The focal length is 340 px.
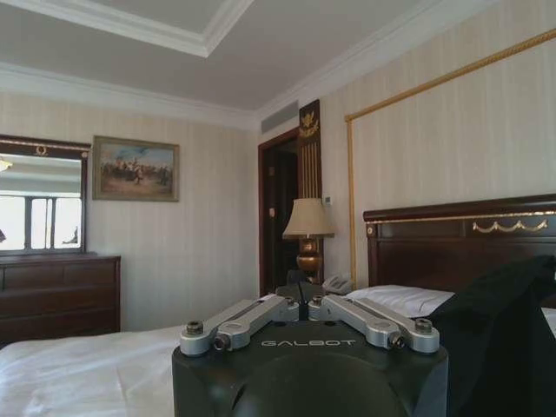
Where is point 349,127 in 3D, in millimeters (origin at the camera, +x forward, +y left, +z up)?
(2815, -575, 706)

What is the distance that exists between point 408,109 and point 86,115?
9.297 ft

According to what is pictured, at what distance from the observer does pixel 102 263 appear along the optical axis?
108.43 inches

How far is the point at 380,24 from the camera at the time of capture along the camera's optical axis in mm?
2451

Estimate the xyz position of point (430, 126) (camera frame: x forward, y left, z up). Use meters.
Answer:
(2.203, -0.974, 0.560)

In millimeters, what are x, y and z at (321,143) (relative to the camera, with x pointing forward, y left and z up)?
(3130, -385, 633)

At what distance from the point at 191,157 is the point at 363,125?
6.280 ft

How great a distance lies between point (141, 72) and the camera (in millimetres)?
3066

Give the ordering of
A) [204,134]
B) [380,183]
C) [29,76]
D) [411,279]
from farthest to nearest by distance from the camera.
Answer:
[204,134] → [29,76] → [380,183] → [411,279]

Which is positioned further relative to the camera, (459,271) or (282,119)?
(282,119)

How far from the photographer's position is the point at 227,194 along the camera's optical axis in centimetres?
391.3

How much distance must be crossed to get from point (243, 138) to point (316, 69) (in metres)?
1.304

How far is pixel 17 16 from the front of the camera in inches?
89.10

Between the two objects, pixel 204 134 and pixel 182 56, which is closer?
pixel 182 56

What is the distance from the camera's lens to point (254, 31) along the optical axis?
249.4cm

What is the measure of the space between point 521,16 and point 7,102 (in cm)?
373.0

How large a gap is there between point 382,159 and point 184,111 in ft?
7.405

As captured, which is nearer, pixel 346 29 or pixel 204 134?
pixel 346 29

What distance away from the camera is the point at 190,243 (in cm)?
365.2

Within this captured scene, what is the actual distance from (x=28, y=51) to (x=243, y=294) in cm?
297.6

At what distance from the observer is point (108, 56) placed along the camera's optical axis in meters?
2.769

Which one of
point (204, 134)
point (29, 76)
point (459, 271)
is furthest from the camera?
point (204, 134)

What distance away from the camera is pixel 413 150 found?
91.04 inches
